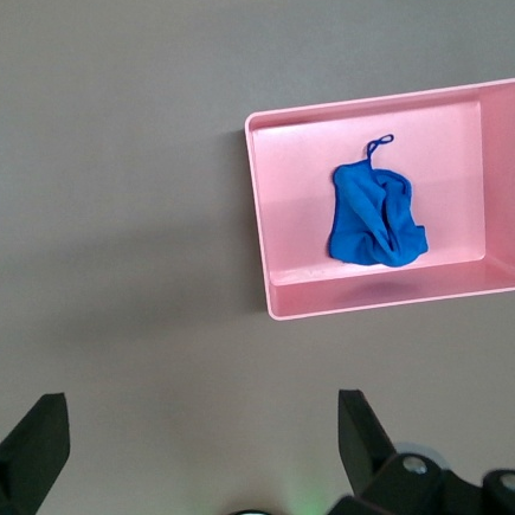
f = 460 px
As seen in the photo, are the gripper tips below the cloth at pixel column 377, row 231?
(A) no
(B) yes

(B) yes

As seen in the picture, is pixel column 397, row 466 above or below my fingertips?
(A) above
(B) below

(B) below

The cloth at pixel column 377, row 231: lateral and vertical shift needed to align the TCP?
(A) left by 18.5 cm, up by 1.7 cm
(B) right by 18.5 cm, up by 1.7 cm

(B) right by 18.5 cm, up by 1.7 cm

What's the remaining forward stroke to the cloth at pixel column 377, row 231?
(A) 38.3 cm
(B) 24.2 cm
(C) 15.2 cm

(A) 38.3 cm

